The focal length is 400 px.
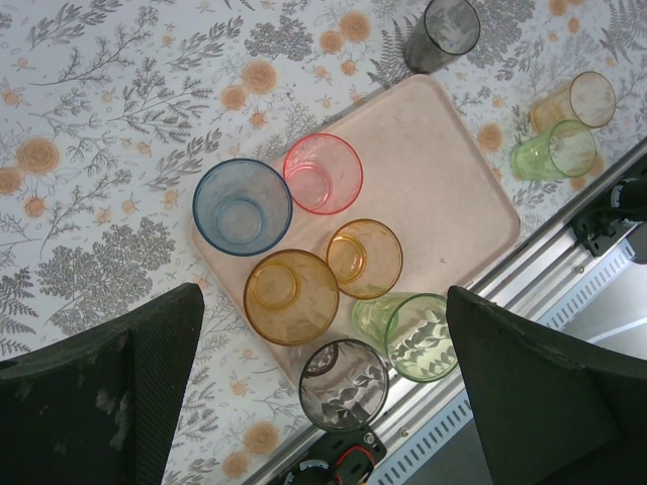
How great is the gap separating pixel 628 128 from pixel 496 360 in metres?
0.700

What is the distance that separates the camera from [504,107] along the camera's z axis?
561 millimetres

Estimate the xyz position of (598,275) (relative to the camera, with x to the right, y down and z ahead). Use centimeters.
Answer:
(42.0, 4.8, 59.0)

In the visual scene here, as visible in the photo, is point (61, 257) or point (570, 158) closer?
point (61, 257)

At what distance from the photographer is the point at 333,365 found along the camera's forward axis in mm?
373

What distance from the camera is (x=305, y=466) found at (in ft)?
1.542

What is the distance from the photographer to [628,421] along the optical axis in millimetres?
60

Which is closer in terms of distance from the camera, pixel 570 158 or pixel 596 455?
pixel 596 455

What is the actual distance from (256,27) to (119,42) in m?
0.159

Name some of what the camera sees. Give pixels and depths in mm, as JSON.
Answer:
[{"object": "tray", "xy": [445, 192], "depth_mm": 531}]

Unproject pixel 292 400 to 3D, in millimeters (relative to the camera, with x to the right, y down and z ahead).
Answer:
(-33, 191, 480)

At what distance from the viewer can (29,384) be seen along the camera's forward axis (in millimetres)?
62

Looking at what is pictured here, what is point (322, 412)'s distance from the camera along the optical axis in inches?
14.01

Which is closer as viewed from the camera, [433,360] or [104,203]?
[433,360]

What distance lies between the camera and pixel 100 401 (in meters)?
0.082

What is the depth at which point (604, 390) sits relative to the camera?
0.214 feet

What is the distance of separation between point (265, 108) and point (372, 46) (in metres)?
0.169

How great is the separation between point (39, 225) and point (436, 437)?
21.36 inches
